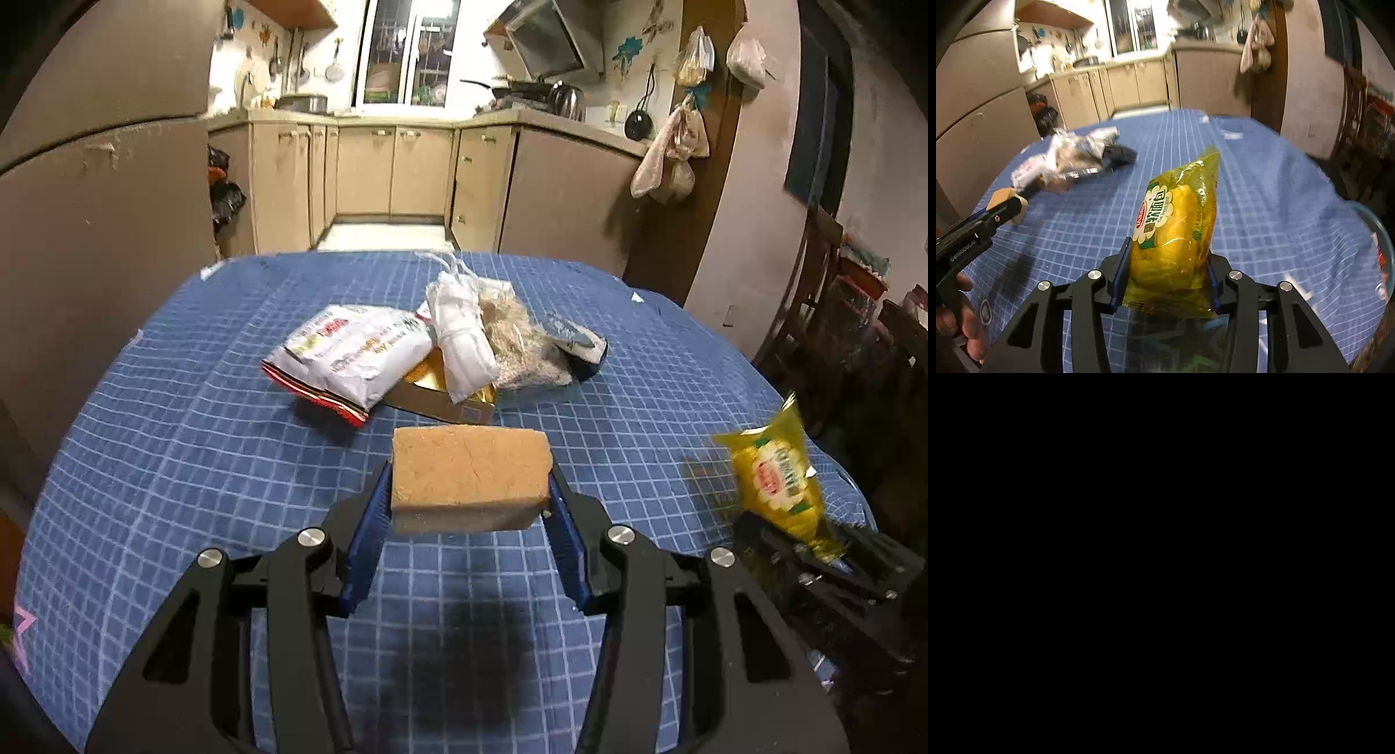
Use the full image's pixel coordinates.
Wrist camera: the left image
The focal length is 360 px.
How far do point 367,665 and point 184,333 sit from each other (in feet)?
1.008

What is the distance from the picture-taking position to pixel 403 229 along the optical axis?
2.258 metres

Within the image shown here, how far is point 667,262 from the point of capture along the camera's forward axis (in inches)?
39.52

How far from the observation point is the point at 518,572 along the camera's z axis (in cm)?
14.5

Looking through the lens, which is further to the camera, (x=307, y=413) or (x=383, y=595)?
(x=307, y=413)

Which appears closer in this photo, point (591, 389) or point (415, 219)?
point (591, 389)

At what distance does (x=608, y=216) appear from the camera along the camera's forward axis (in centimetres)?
106.7

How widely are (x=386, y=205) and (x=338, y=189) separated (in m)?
0.374

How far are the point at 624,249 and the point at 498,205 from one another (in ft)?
1.636

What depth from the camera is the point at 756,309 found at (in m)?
1.071

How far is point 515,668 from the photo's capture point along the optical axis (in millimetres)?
110

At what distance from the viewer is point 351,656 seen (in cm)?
10.5

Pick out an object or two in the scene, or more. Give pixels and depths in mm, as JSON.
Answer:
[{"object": "sponge", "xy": [468, 476], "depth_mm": 99}]

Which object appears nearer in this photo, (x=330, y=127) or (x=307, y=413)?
(x=307, y=413)

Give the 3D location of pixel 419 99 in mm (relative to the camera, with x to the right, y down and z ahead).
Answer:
(-387, -2260, 2148)

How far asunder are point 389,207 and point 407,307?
2.347m

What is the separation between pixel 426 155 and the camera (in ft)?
6.712

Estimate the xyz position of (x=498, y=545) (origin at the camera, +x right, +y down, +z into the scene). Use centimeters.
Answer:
(1.5, 7.6, 15.5)
